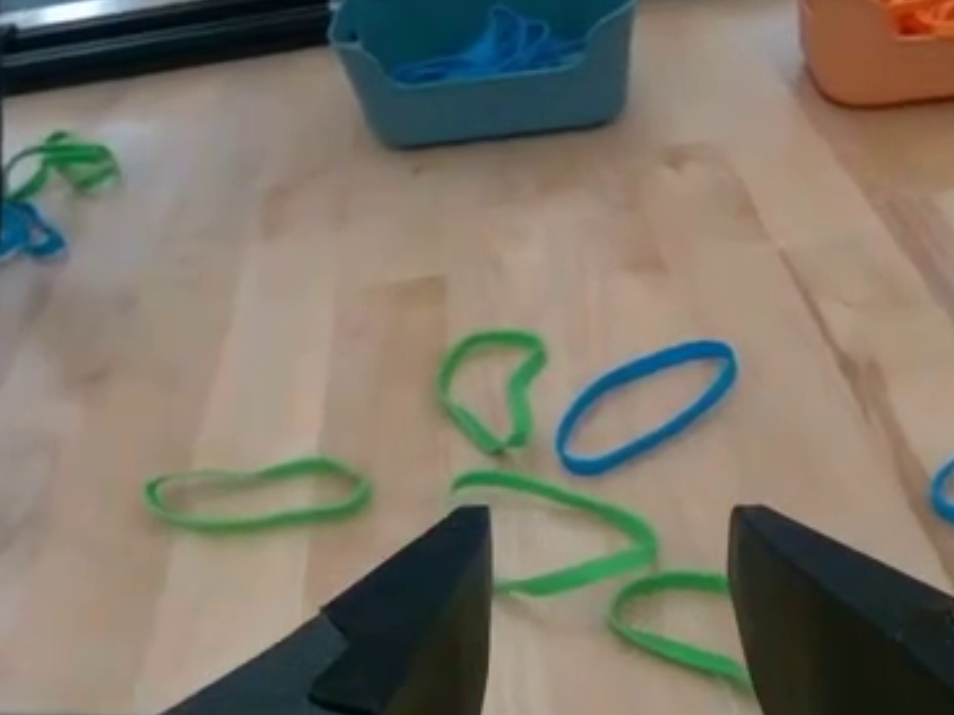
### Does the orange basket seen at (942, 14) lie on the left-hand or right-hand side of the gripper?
right

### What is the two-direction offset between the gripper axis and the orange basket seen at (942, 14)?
184 mm right / 98 mm up

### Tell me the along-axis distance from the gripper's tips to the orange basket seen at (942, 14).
348 mm

